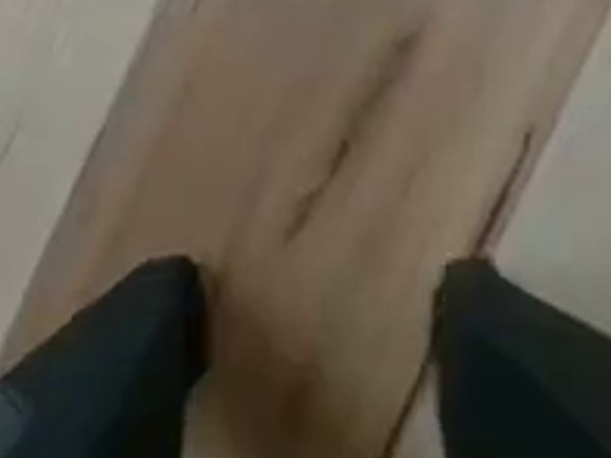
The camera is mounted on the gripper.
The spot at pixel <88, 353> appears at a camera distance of 0.080m.
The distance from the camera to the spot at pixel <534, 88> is 0.094m.
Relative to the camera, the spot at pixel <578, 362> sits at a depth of 0.083m.
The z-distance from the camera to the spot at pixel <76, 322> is 0.087m.
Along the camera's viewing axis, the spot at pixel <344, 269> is 0.096m out.
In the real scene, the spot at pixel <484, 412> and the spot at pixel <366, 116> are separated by 0.028m, point to point.
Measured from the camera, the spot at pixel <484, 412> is 0.091m away.
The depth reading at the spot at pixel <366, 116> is 0.093m.
